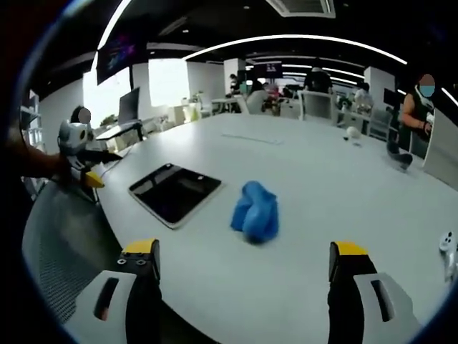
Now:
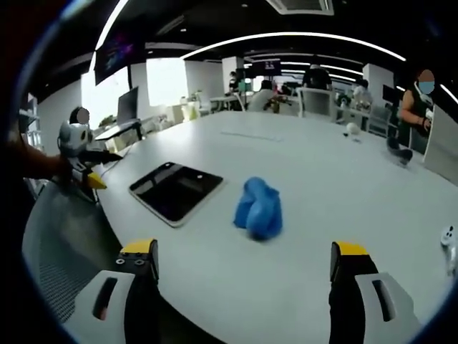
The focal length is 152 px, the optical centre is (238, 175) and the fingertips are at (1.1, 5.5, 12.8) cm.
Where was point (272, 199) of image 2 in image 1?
[269, 203]
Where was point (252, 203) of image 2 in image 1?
[249, 207]
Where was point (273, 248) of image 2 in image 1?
[270, 251]
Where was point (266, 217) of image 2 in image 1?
[263, 220]
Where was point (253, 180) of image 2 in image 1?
[251, 184]
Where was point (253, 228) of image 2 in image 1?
[250, 231]
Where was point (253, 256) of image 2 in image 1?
[251, 259]
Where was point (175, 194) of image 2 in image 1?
[176, 194]
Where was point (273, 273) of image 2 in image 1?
[269, 275]
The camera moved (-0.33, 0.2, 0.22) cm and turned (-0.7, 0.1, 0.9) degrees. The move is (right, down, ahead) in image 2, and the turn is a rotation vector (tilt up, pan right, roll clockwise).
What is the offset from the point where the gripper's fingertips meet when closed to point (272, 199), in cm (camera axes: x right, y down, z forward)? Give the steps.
In image 1: (269, 203)
Lens distortion: small
Without the rotation = (269, 203) rotated by (0.7, -0.1, -0.9) degrees = (269, 201)
Shift in x = 269 - 272 = -3 px, too small to triangulate
Depth by eye ≈ 24.5 cm
Right of the camera ≈ 5.7 cm
Down from the camera ≈ 4.0 cm
Offset = (right, down, depth) - fingertips = (5.7, 4.0, 24.5) - (1.1, 5.5, 12.8) = (4.6, -1.5, 11.7) cm
Is that point where the fingertips would close? no
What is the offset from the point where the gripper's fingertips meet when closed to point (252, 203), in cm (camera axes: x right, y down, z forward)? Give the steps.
In image 1: (249, 207)
Lens distortion: small
Without the rotation = (249, 207) rotated by (0.7, -0.1, -0.9) degrees = (249, 205)
Shift in x = 249 - 252 = -3 px, too small to triangulate
Depth by eye ≈ 25.7 cm
Right of the camera = (x - centre x) * depth / focal length = (252 - 238) * 25.7 / 152 = 2.4 cm
Down from the camera = (y - centre y) * depth / focal length = (203 - 175) * 25.7 / 152 = 4.7 cm
Offset = (right, down, depth) - fingertips = (2.4, 4.7, 25.7) - (1.1, 5.5, 12.8) = (1.3, -0.8, 12.9) cm
Is that point where the fingertips would close? no
